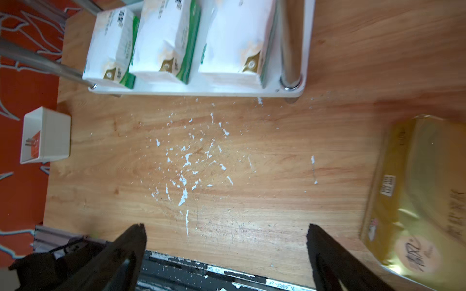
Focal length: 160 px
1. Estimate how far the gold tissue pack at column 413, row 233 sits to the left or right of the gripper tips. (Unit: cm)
18.3 cm to the right.
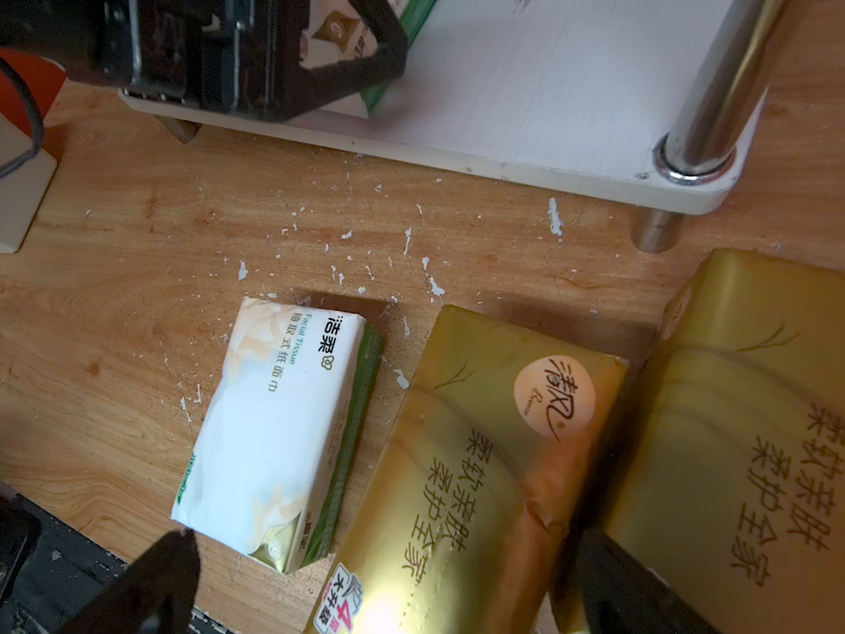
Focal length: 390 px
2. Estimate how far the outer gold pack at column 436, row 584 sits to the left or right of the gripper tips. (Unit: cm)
1.6 cm to the right.
